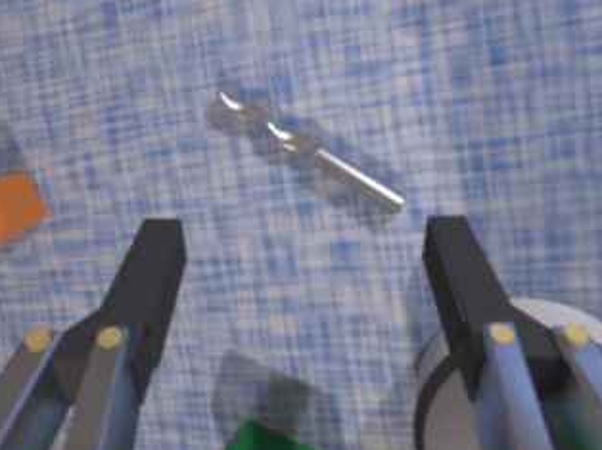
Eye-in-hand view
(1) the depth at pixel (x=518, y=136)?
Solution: 0.195 m.
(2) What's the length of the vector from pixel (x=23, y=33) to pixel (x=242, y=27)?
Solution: 0.115 m.
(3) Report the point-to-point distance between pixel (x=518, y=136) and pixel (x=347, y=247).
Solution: 0.081 m.
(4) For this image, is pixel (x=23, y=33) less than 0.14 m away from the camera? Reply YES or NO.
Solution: NO.
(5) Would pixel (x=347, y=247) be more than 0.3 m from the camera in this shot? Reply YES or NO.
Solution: NO.
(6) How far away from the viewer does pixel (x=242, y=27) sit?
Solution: 0.213 m.
